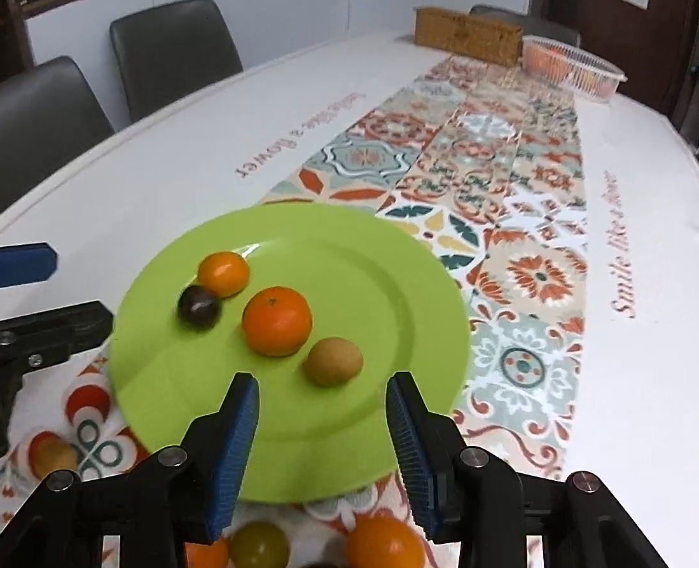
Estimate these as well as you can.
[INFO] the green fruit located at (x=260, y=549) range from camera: 13.6 centimetres
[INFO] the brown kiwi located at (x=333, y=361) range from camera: 20.1 centimetres
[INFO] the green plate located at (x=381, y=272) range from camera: 26.6 centimetres
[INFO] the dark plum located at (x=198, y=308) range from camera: 22.2 centimetres
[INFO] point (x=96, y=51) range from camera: 70.7 centimetres
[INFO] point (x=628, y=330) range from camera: 25.1 centimetres
